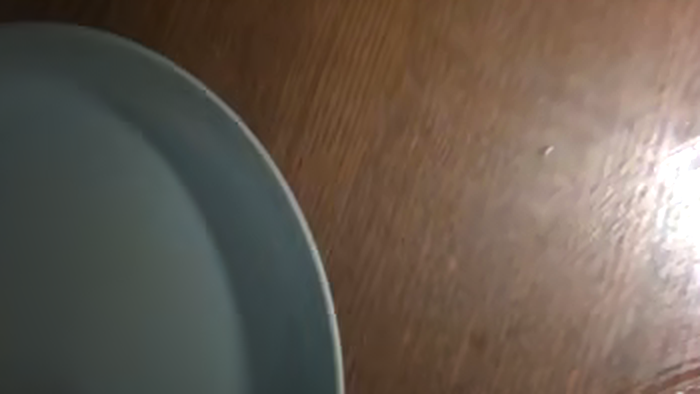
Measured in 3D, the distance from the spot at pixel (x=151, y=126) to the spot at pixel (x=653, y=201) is 7 inches.
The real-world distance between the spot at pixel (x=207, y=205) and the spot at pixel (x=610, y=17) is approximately 6 inches.
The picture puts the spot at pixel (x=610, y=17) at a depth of 9 inches.
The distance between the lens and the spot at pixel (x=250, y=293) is 8 inches.
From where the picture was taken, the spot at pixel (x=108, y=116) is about 8 inches away.
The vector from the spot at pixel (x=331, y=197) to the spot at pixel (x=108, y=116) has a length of 3 inches.
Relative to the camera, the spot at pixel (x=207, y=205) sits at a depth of 8 inches.
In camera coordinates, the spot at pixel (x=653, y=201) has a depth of 9 inches.
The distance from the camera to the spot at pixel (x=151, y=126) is 8 inches.
